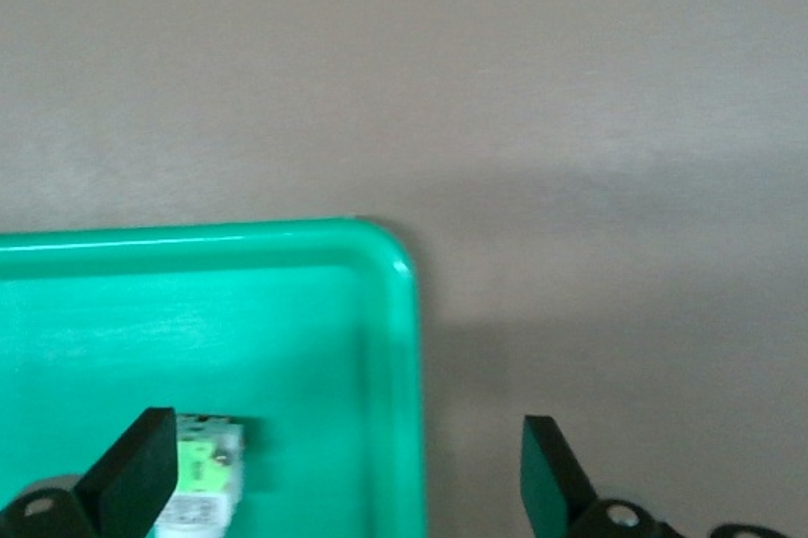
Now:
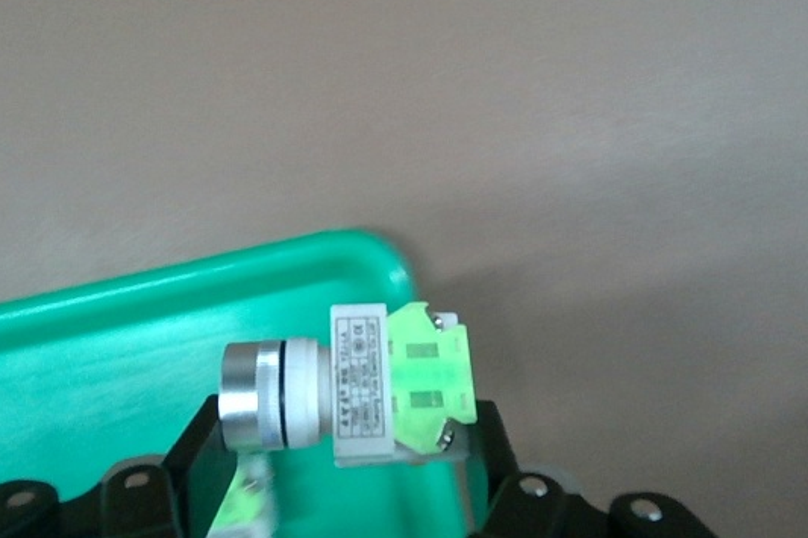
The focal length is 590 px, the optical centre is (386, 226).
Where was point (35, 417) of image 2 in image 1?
[19, 349]
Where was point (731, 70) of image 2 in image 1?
[786, 118]
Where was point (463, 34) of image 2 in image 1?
[515, 31]
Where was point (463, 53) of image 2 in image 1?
[511, 52]
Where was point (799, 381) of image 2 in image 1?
[783, 443]
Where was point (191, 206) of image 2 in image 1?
[205, 165]
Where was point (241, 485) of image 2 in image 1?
[211, 456]
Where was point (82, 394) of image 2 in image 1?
[68, 335]
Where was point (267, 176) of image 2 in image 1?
[287, 147]
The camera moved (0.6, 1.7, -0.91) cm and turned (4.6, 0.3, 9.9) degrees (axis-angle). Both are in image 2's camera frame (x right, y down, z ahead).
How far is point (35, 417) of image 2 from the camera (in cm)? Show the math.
Match in image 1: (19, 349)
Lens distortion: small
With the camera's turn undone = (19, 349) rotated by (-4.6, -0.3, -9.9) degrees = (37, 464)
Parallax in y = 464 - 417 = 47 px
Pixels from centre = 464 - 226 = 238 px
Depth = (focal length × move down - pixels from centre × move ahead) / parallax = (590 × 1.7 - 238 × (-0.91)) / 47 = (1003 - (-216.58)) / 47 = 1219.58 / 47 = 25.9 cm
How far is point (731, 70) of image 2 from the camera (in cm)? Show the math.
Match in image 1: (786, 118)
Lens distortion: small
With the camera's turn undone = (786, 118) rotated by (-4.6, -0.3, -9.9) degrees = (755, 101)
Parallax in y = 101 - 70 = 31 px
Pixels from centre = 101 - 226 = -125 px
Depth = (focal length × move down - pixels from centre × move ahead) / parallax = (590 × 1.7 - (-125) × (-0.91)) / 31 = (1003 - 113.75) / 31 = 889.25 / 31 = 28.7 cm
